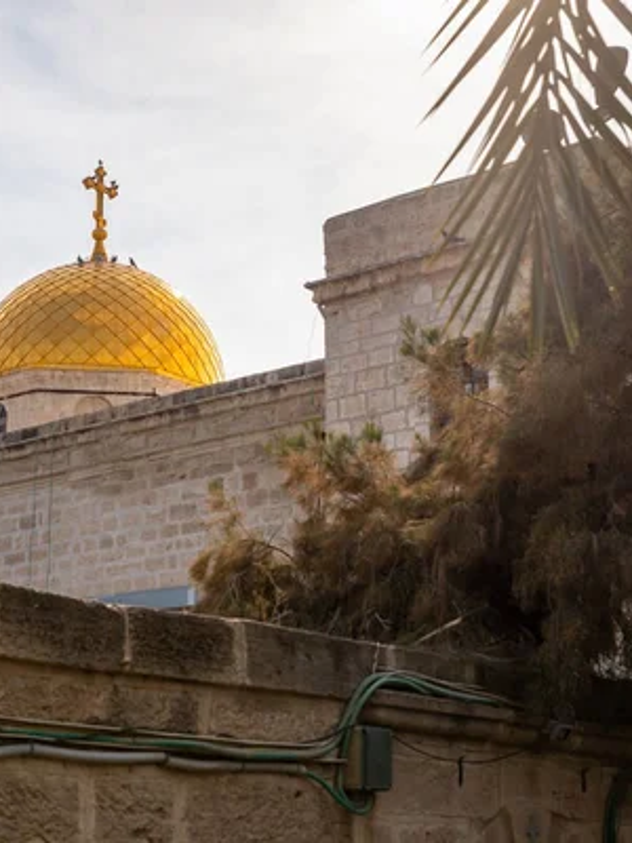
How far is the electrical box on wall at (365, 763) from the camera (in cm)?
451.2
